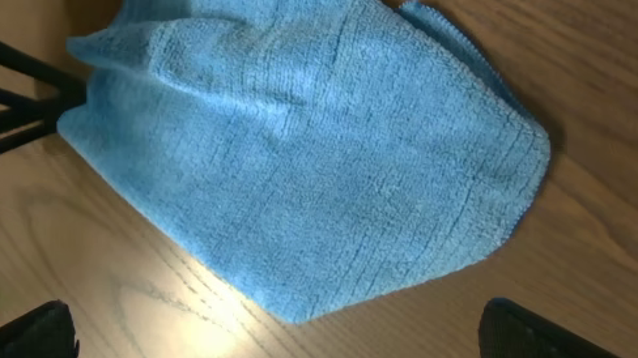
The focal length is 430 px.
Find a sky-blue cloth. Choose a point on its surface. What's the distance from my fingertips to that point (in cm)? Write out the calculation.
Where the fingertips would meet: pixel (269, 334), depth ≈ 9.5 cm
Sky-blue cloth: pixel (302, 123), depth ≈ 27.4 cm
Forward = object depth − fingertip depth = 27.4 − 9.5 = 17.9 cm
Right of the fingertips ≈ 2.1 cm
Down from the fingertips ≈ -7.0 cm
Straight-line distance = √(forward² + right² + down²) = √(17.9² + 2.1² + (-7.0)²) = 19.3 cm
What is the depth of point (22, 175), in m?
0.362
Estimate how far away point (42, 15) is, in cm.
34.7
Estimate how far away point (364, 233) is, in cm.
24.9
